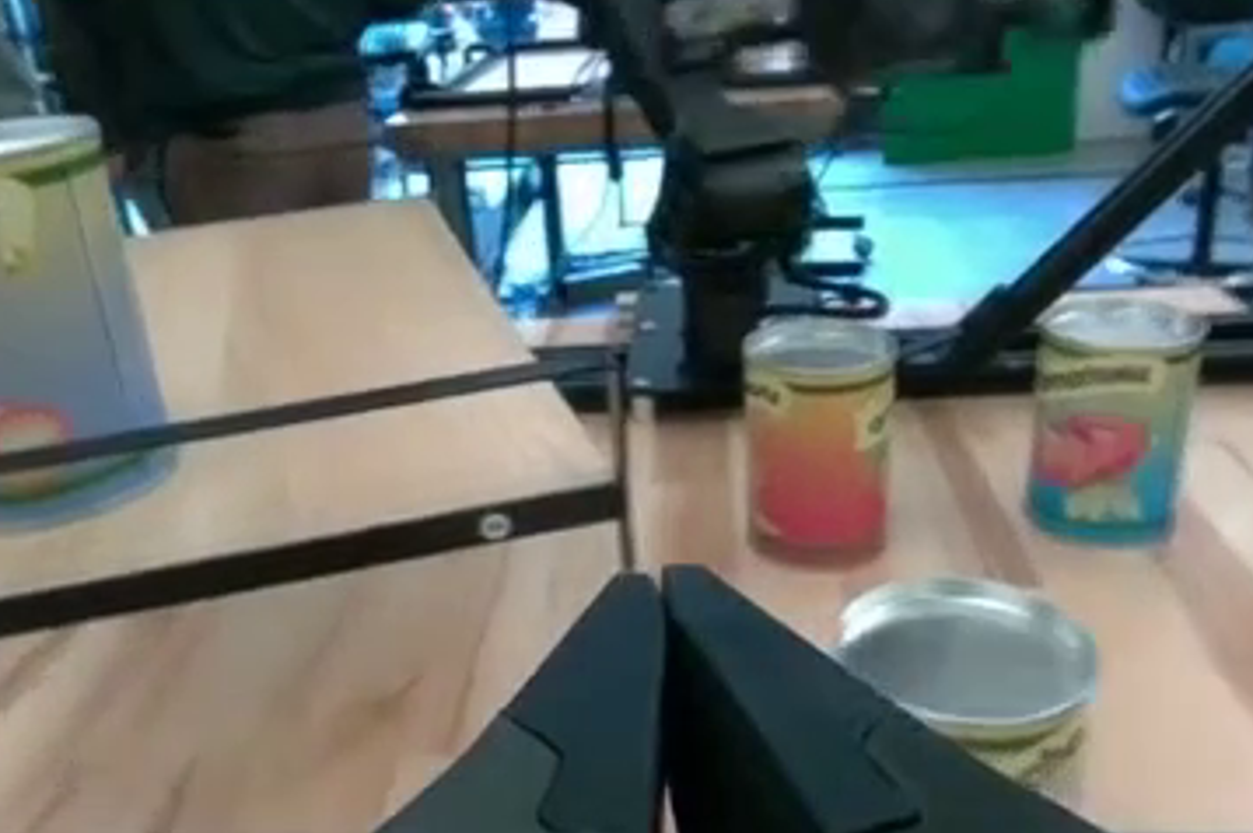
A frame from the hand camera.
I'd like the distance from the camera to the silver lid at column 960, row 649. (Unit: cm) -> 30.7 cm
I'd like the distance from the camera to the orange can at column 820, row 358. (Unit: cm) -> 49.0 cm
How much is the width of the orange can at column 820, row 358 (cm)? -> 6.1 cm
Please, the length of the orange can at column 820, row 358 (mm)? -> 106 mm
